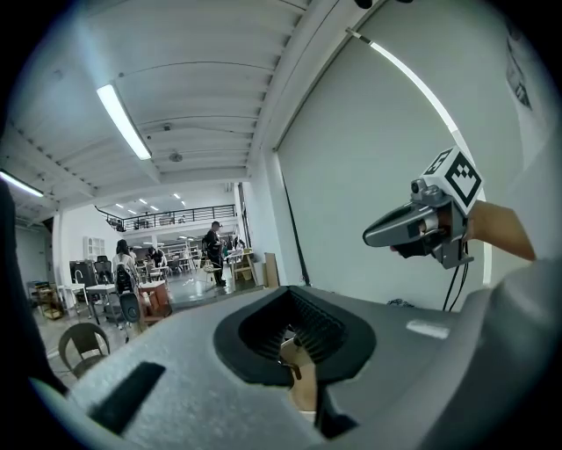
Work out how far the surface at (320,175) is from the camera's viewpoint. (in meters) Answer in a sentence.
In camera coordinates, the surface at (320,175) has a depth of 1.24 metres.
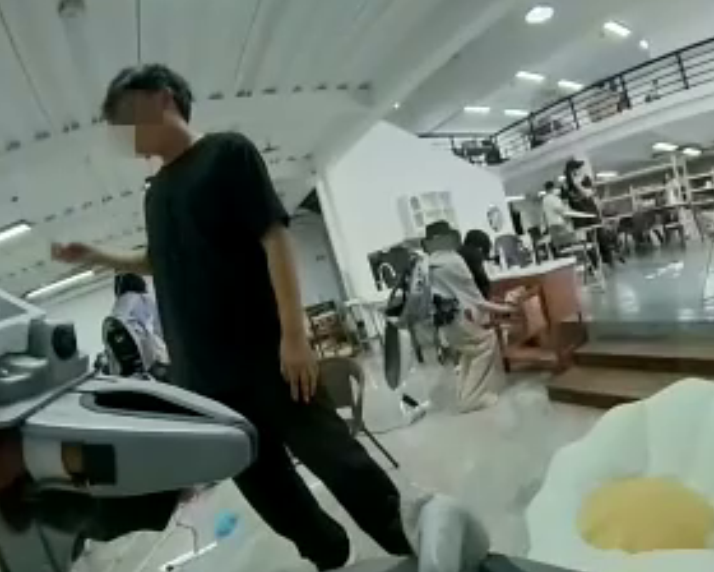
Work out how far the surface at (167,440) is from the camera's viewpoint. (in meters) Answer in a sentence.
In camera coordinates, the surface at (167,440) has a depth of 0.16 metres.
